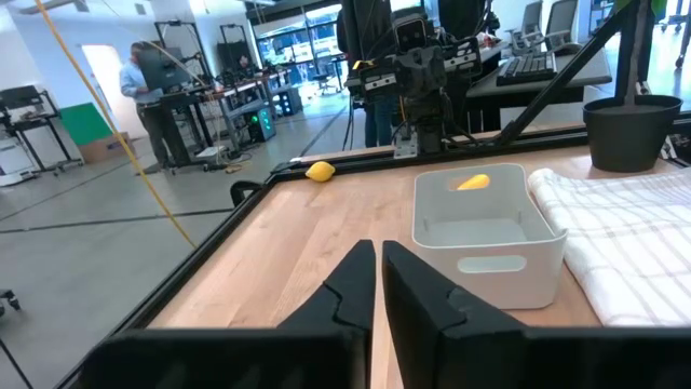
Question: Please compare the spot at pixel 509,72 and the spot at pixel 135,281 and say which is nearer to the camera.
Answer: the spot at pixel 509,72

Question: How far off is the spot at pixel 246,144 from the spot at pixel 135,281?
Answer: 363.2 centimeters

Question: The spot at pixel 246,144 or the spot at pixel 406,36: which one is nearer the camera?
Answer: the spot at pixel 406,36

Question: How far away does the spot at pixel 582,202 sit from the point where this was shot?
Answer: 46.3 centimeters

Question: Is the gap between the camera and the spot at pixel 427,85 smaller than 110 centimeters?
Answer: yes

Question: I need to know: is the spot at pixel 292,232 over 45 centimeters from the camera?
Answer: yes

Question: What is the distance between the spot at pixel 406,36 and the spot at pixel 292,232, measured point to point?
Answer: 37.5 centimeters

